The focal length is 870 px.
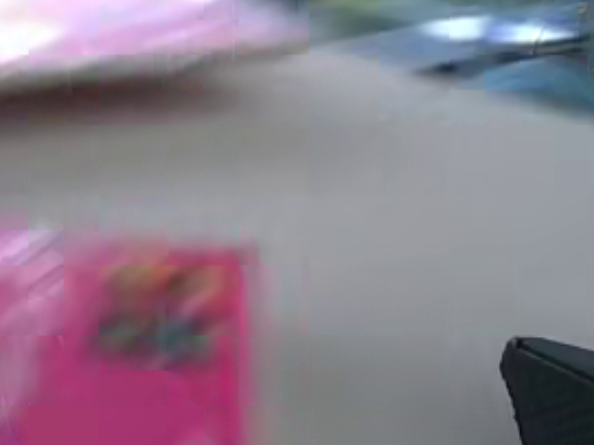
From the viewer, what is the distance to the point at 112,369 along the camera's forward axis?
0.774 feet

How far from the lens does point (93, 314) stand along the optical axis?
0.836ft

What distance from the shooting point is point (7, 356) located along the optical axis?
0.235 m

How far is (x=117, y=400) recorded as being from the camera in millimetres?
227

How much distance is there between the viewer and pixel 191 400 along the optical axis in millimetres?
232

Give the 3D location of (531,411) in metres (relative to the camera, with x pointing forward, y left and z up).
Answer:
(0.101, -0.026, -0.022)

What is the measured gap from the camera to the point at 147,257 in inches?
11.34

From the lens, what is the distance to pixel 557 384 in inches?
3.74

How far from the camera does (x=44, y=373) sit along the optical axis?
227mm

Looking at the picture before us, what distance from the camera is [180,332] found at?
25.6 cm
